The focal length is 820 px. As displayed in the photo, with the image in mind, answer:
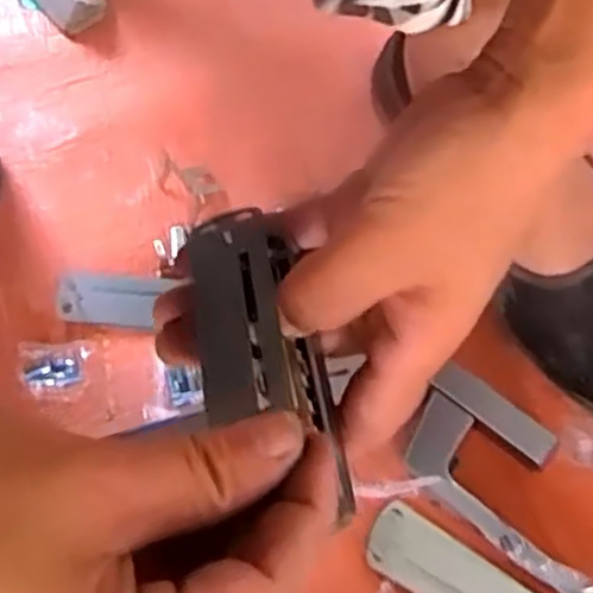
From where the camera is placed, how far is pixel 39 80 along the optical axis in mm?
556

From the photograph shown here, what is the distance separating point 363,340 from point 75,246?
26.2cm

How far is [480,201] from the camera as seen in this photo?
23.6 cm

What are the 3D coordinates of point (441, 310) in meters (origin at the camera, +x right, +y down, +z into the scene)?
(0.044, 0.004, 0.252)

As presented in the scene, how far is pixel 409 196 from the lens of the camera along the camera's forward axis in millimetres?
243

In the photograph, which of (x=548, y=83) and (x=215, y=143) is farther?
(x=215, y=143)

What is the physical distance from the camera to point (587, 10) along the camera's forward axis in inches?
9.30

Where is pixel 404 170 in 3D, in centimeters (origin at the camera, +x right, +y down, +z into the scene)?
(3.3, -3.9, 24.9)

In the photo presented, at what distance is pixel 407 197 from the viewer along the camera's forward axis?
0.799ft

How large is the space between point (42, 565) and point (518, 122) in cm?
16.9

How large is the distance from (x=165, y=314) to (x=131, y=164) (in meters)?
0.227

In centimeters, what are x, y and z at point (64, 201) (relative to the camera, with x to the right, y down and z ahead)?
(-14.4, -6.0, 51.2)

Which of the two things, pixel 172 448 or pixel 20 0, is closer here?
pixel 172 448

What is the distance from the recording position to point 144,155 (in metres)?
0.519

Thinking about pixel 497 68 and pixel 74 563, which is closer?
pixel 74 563

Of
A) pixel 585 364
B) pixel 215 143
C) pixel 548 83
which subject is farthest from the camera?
pixel 215 143

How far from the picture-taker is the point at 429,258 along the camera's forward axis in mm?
239

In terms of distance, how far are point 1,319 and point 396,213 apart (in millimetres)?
316

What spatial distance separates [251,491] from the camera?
0.221m

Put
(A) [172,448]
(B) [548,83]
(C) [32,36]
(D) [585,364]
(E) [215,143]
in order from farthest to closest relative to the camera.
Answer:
(C) [32,36], (E) [215,143], (D) [585,364], (B) [548,83], (A) [172,448]

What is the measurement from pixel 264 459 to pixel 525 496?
0.246m

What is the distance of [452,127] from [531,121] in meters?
0.024

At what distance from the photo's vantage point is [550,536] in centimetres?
42.1
